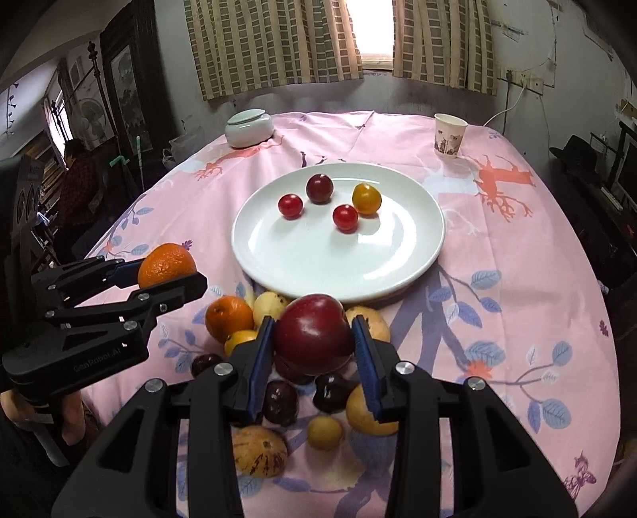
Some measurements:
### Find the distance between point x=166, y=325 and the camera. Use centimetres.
around 24.0 centimetres

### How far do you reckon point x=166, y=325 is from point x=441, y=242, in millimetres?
around 318 millimetres

